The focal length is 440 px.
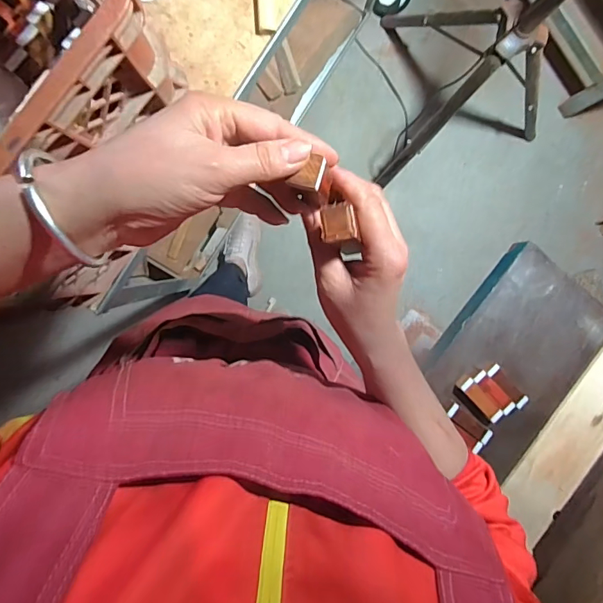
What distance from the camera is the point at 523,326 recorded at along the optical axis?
2.228ft

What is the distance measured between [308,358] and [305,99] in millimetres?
1004

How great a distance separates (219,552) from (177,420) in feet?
0.254

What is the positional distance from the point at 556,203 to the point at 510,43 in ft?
2.584

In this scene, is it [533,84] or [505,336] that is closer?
[505,336]

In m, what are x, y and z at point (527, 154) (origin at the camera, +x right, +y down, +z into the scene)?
(0.778, -0.504, 1.431)

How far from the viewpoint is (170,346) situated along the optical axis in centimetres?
51.4

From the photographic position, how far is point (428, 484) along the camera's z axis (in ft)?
0.992

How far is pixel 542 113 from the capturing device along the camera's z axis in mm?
1424

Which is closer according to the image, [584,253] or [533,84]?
[533,84]

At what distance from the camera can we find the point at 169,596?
7.69 inches

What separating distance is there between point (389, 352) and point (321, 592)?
0.188 metres

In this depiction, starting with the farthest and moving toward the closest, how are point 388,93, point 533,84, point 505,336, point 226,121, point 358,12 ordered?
point 388,93, point 358,12, point 533,84, point 505,336, point 226,121

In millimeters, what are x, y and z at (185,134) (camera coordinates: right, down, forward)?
(-63, -93, 250)

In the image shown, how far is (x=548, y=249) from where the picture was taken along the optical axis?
1.457 meters

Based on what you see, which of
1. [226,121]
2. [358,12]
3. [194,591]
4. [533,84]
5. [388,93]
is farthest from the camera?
[388,93]

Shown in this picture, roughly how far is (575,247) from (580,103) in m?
0.471

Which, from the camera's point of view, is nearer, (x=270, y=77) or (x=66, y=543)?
(x=66, y=543)

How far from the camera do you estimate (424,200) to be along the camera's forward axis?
1457 millimetres

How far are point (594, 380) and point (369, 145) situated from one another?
3.311 feet

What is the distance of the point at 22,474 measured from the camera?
0.224 m

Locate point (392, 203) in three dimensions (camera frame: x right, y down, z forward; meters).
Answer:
(0.315, -0.336, 1.468)

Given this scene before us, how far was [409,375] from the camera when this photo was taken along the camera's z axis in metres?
0.383
